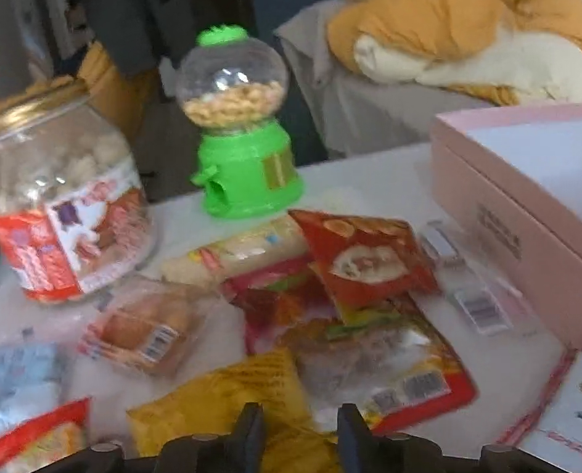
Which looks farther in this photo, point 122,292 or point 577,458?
point 122,292

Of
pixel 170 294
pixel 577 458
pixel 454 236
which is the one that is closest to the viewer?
pixel 577 458

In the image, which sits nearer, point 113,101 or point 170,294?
point 170,294

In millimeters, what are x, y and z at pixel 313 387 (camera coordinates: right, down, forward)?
(10, 64, 190)

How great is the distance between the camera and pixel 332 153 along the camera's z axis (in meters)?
1.45

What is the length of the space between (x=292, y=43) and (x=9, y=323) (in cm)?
132.2

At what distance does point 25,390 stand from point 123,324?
0.224 feet

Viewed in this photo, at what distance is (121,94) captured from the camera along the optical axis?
133.7 centimetres

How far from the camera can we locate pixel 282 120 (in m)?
1.64

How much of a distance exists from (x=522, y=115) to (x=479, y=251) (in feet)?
0.47

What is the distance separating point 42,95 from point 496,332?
1.020 ft

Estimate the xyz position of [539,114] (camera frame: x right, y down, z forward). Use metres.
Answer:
(0.203, -0.108, 0.334)

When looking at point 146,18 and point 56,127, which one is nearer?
point 56,127

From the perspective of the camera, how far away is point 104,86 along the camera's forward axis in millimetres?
1283

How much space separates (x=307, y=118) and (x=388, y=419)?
151.7 centimetres

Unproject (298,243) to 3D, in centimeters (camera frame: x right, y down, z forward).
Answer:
(0.4, 0.4, 28.2)

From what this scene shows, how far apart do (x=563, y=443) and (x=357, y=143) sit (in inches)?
43.16

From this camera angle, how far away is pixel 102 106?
1.31 metres

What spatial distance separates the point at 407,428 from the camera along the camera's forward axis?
17.6 centimetres

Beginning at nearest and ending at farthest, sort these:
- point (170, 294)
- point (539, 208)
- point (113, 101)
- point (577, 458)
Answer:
point (577, 458) → point (539, 208) → point (170, 294) → point (113, 101)

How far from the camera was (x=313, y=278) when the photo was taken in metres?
0.24

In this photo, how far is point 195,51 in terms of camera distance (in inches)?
13.09

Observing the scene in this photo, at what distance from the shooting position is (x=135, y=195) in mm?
318
